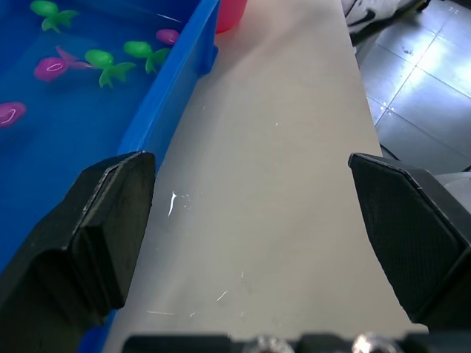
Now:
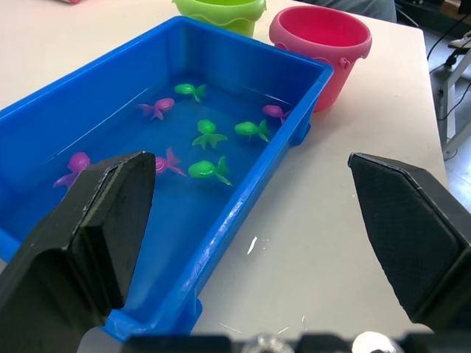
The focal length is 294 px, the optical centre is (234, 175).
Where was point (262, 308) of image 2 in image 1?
[195, 277]
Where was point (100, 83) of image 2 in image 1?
out of view
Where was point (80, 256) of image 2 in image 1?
on the gripper
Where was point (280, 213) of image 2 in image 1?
[198, 159]
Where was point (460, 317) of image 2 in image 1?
on the gripper
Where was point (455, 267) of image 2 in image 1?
on the gripper
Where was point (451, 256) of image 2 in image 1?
on the gripper
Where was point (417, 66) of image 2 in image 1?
out of view
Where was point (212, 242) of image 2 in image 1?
hidden
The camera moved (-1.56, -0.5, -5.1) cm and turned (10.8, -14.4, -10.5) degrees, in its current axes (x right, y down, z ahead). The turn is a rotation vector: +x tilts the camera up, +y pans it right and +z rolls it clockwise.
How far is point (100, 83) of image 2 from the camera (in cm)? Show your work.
Same point in image 1: out of view, so can't triangulate
Estimated depth ≈ 27.9 cm
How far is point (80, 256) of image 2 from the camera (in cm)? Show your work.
Same point in image 1: it moves with the camera, so can't triangulate
Estimated depth ≈ 5.7 cm
